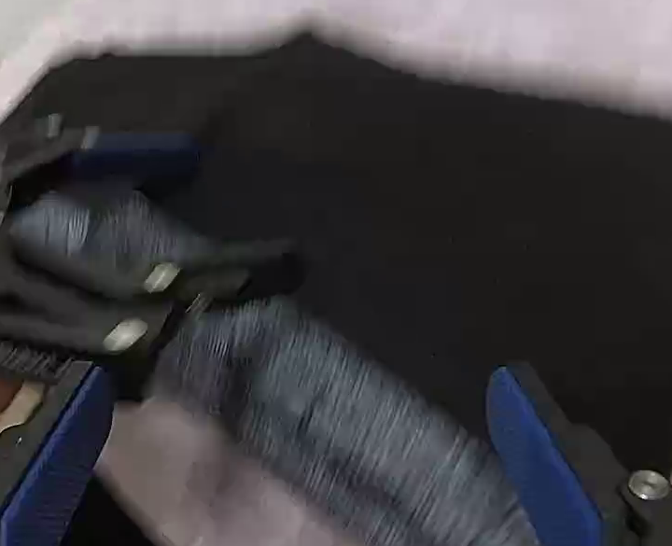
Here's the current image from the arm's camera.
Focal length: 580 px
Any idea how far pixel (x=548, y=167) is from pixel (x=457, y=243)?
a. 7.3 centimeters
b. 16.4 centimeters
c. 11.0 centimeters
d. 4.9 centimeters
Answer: d. 4.9 centimeters
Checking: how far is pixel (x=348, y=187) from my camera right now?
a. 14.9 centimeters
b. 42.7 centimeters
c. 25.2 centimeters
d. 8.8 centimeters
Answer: c. 25.2 centimeters
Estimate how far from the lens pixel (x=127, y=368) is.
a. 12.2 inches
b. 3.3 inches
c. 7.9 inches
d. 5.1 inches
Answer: d. 5.1 inches
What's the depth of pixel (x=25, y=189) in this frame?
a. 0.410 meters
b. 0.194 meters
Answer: b. 0.194 meters
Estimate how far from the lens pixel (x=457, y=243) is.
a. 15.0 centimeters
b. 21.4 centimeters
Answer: b. 21.4 centimeters
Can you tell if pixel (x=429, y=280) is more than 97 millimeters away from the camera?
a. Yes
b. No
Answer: a. Yes
